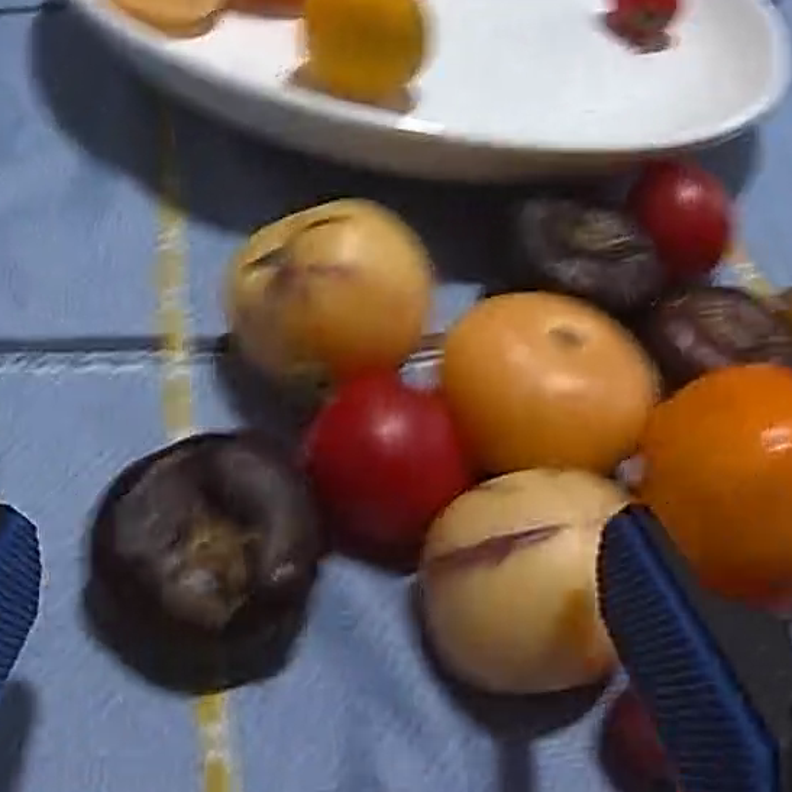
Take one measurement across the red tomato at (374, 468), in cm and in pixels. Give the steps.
True span ≈ 2.9 cm
Endpoints: (331, 516), (440, 395)
Apparent span = √((440 − 331)² + (516 − 395)²) = 163 px
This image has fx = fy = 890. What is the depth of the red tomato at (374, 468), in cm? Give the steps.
Depth = focal length × true span / apparent span = 890 × 2.9 / 163 = 15.8 cm
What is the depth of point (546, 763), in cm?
13.3
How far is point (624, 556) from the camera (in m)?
0.10
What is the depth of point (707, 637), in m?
0.08
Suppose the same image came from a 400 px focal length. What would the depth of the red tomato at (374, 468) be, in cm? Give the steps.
Depth = focal length × true span / apparent span = 400 × 2.9 / 163 = 7.1 cm
